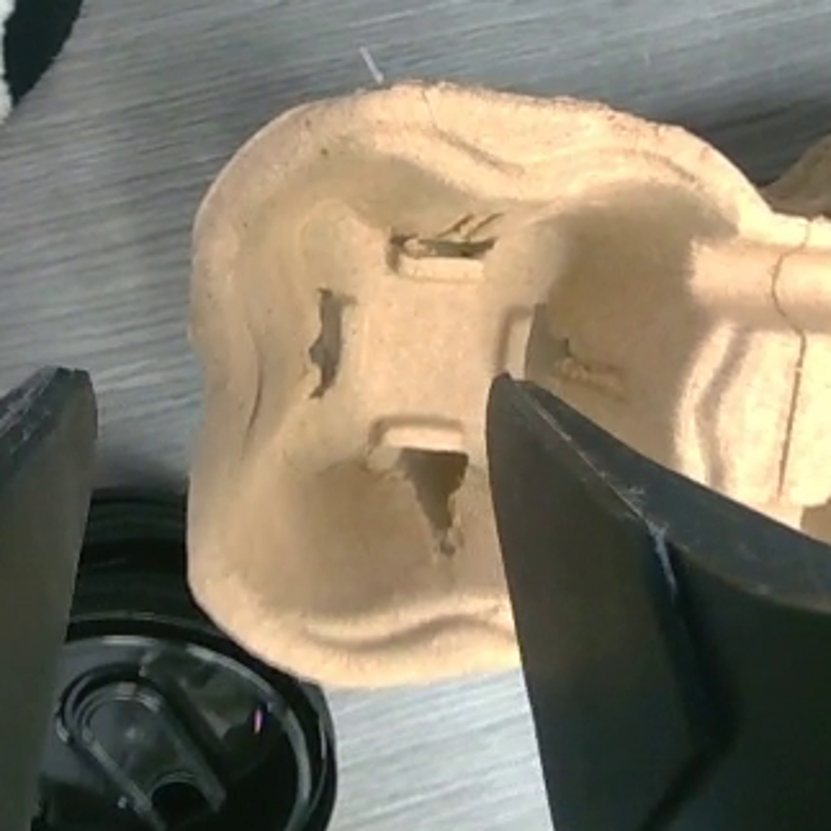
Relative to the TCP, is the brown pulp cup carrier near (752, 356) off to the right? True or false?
True
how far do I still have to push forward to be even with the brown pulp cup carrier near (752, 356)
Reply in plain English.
The fingertips would draw level with the brown pulp cup carrier near (752, 356) after a forward move of 1.9 centimeters.
